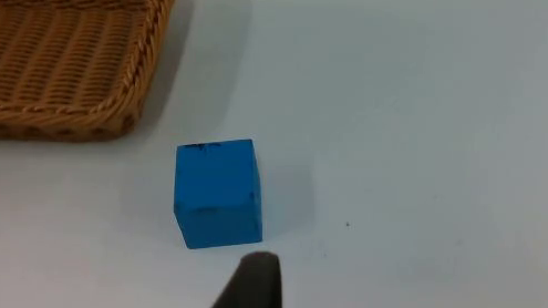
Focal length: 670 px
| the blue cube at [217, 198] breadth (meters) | 0.051 |
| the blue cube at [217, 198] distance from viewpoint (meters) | 0.400 |
